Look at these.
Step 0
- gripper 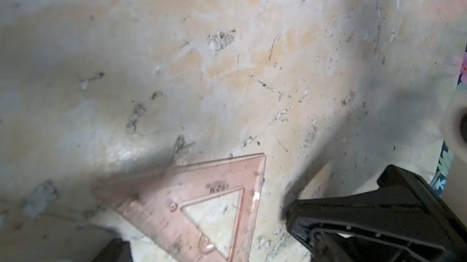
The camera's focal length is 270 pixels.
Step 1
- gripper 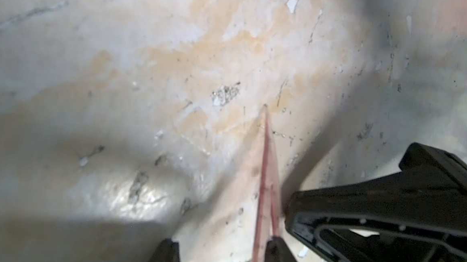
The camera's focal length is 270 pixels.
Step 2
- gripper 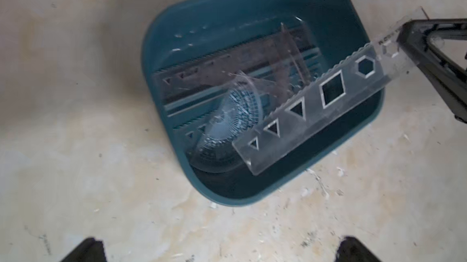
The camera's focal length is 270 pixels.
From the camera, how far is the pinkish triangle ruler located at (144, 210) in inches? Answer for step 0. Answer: approx. 4 in
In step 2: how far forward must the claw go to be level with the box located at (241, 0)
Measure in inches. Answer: approx. 9 in
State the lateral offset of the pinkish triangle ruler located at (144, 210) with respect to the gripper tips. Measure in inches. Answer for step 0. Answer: left 1 in
